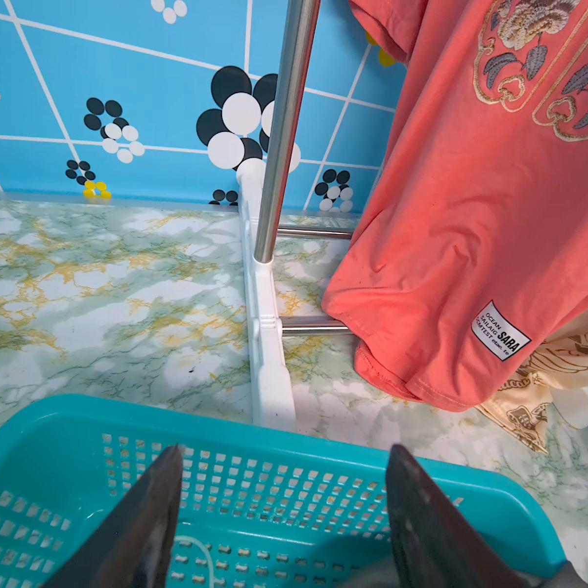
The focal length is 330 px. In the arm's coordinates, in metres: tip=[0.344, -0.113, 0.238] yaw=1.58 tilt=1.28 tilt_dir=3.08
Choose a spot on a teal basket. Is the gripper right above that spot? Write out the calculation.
Teal basket: pixel (283, 497)
Where the gripper would land: (214, 570)
Offset right in the image ≈ 0.040 m
Offset up in the image ≈ 0.034 m
Image right, in the arm's axes = (cos(yaw), sin(yaw)) = (cos(1.58), sin(1.58)) = (-0.009, 1.000)
Image up, in the arm's axes = (-sin(yaw), cos(yaw)) = (-1.000, -0.009)
Move = offset right × image right + offset up × image up = 0.040 × (-0.009, 1.000) + 0.034 × (-1.000, -0.009) = (-0.034, 0.040) m
New position = tip + move = (0.344, -0.113) + (-0.034, 0.040) = (0.310, -0.073) m
Distance to move = √((-0.034)² + 0.040²) = 0.052 m
Lined up (within 0.02 m)? 0.052 ≥ 0.02, so no
